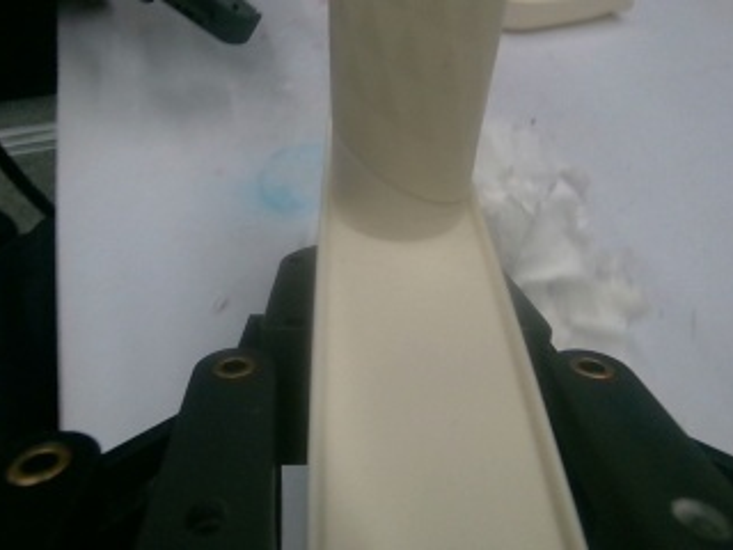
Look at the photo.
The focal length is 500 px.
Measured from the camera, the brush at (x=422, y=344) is 3.1 inches away.
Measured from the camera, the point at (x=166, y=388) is 6.2 inches away.
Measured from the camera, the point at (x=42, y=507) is 2.1 inches away.
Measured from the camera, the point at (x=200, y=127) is 9.1 inches away.
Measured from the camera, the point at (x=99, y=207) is 7.8 inches away.
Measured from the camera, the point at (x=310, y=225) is 7.9 inches away.
